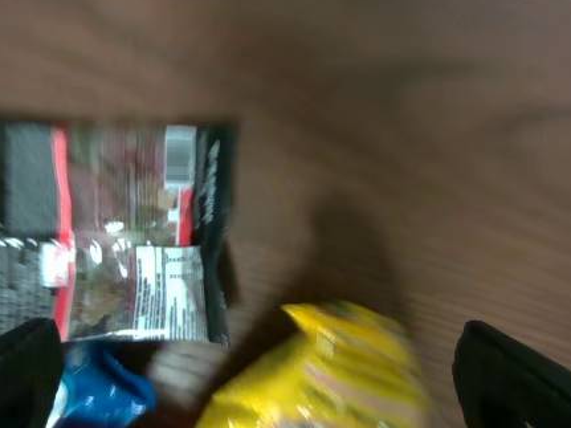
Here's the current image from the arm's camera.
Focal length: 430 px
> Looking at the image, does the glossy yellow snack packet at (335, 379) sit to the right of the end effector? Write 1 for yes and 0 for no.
1
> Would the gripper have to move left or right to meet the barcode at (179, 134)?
Left.
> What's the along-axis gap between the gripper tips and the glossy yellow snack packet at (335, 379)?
49 mm.
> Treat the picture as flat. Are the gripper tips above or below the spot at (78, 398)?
Above.
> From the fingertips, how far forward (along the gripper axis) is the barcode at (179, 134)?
149 mm.
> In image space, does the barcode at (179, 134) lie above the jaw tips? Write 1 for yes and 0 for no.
1.
